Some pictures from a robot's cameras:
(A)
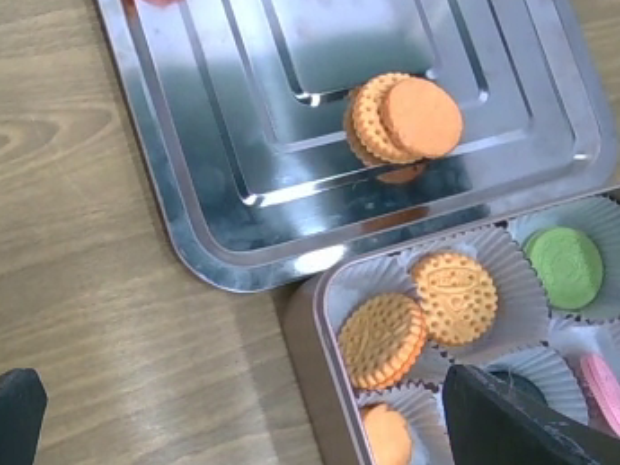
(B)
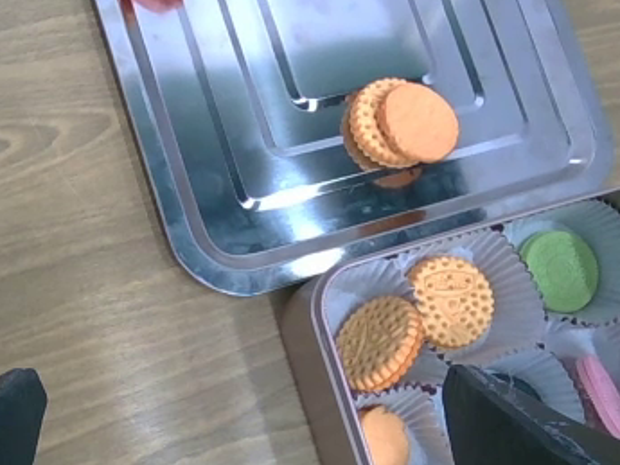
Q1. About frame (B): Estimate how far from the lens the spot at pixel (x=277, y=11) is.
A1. I'd estimate 0.389 m.

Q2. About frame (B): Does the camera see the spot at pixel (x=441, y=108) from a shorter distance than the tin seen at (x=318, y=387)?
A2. Nope.

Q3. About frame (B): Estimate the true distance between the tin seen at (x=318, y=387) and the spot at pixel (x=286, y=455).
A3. Best guess: 0.046 m.

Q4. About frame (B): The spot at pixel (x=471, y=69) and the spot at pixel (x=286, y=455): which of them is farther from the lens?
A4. It would be the spot at pixel (x=471, y=69).

